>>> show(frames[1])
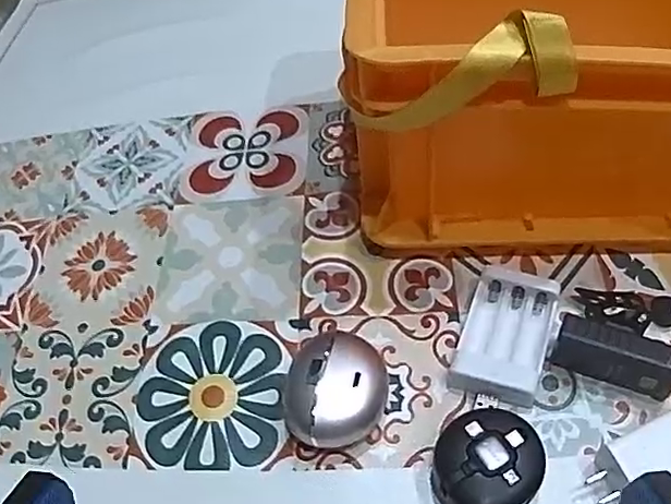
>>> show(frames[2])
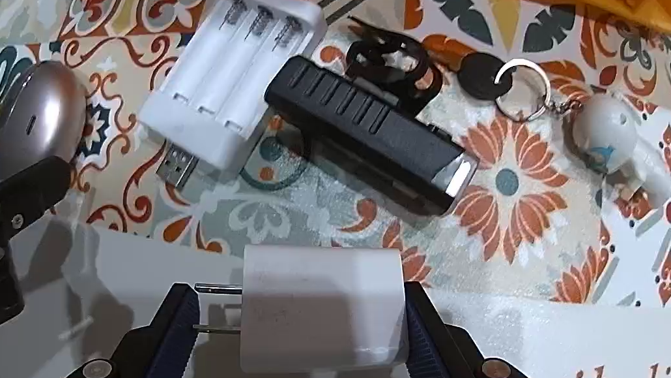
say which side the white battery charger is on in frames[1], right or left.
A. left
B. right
B

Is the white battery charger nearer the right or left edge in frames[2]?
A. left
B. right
A

